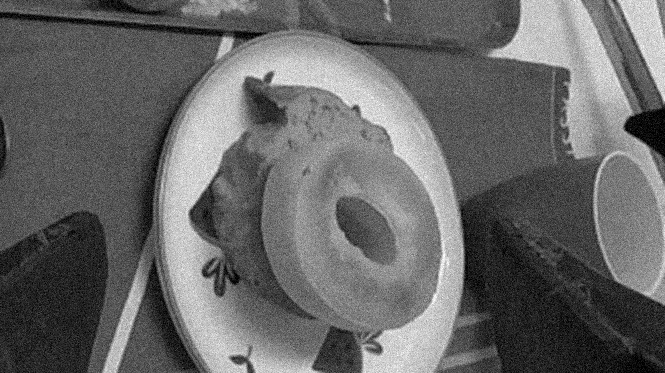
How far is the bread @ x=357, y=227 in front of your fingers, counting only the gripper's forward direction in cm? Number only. 11.9
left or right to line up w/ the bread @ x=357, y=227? right
